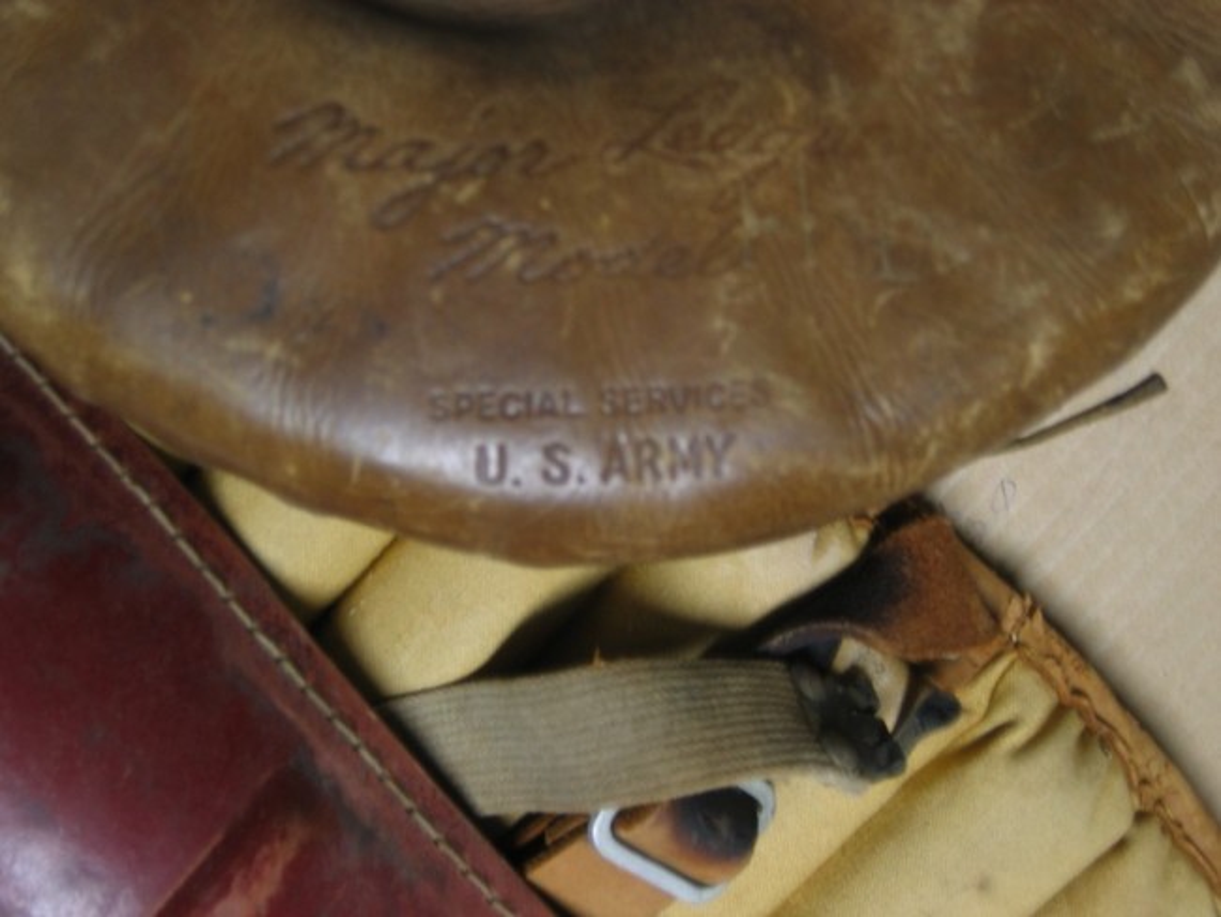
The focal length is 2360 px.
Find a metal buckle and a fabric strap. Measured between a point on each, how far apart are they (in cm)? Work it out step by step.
Metal buckle: pixel (660, 869), depth ≈ 50.8 cm
Fabric strap: pixel (632, 735), depth ≈ 49.2 cm
Gap in the image plane ≈ 3.1 cm
Depth gap = 50.8 - 49.2 = 1.6 cm
Straight-line distance = sqrt(gap in the image plane^2 + depth gap^2) = sqrt(3.1^2 + 1.6^2) = 3.5 cm
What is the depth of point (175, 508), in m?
0.488
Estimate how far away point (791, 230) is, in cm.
40.0
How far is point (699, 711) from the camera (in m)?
0.495
